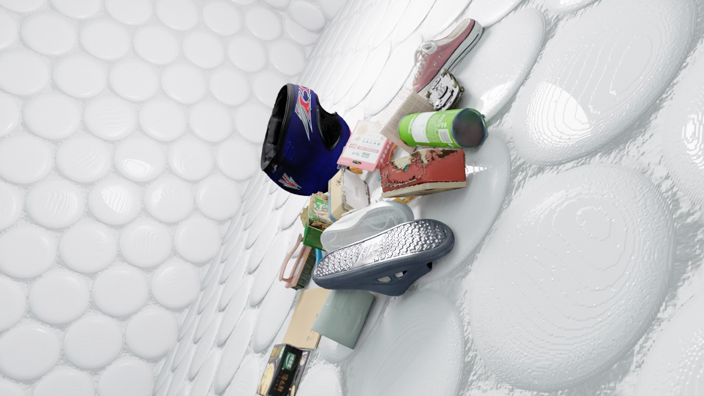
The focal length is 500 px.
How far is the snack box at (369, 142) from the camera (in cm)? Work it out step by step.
Opposite edges: (374, 122), (350, 169)
Real size across the line of sight ≈ 12.6 cm
Size in the image = sqrt((374 - 350)^2 + (169 - 122)^2) = 53 px
Distance = focal length * real size / size in the image = 500 * 12.6 / 53 = 118.9 cm
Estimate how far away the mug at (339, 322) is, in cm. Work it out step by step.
Opposite edges: (362, 290), (339, 343)
Real size across the line of sight ≈ 10.7 cm
Size in the image = sqrt((362 - 339)^2 + (343 - 290)^2) = 58 px
Distance = focal length * real size / size in the image = 500 * 10.7 / 58 = 92.2 cm
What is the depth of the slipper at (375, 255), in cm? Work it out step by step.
Opposite edges: (318, 286), (453, 232)
Real size across the line of sight ≈ 24.3 cm
Size in the image = sqrt((453 - 318)^2 + (286 - 232)^2) = 145 px
Distance = focal length * real size / size in the image = 500 * 24.3 / 145 = 83.8 cm
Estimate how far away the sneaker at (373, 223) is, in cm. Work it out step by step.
Opposite edges: (320, 241), (409, 206)
Real size across the line of sight ≈ 18.8 cm
Size in the image = sqrt((409 - 320)^2 + (241 - 206)^2) = 96 px
Distance = focal length * real size / size in the image = 500 * 18.8 / 96 = 97.9 cm
